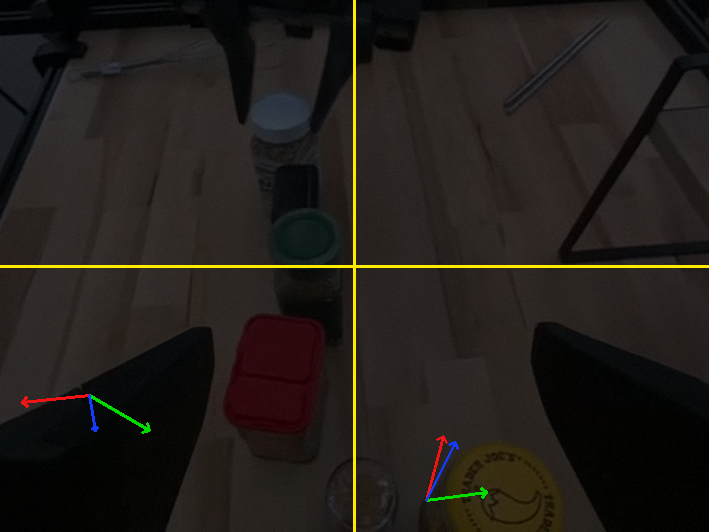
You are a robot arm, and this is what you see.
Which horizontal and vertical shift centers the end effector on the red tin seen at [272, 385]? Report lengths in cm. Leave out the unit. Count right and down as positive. (-4.2, +9.8)
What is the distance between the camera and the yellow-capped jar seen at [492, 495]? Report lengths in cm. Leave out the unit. 20.3
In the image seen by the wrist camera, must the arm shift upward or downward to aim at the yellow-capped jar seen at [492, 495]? down
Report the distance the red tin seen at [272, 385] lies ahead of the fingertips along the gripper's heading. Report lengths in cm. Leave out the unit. 12.6
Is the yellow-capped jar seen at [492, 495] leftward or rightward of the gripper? right
